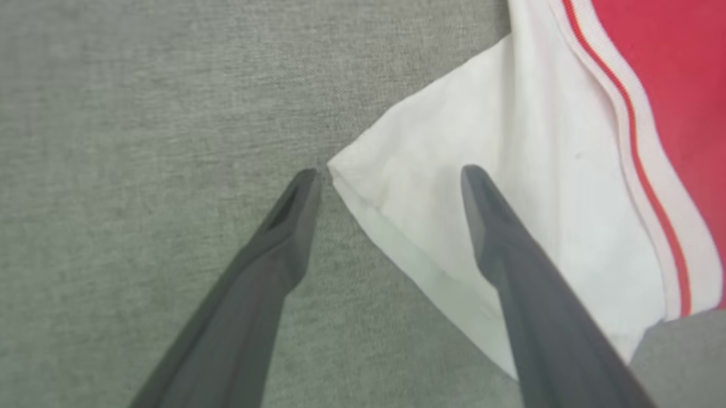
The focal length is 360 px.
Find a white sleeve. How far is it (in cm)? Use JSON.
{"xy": [511, 115], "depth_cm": 12.4}
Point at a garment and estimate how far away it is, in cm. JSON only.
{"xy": [657, 117], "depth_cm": 13.4}
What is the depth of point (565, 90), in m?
0.132
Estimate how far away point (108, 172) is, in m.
0.106
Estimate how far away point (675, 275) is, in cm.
12.5
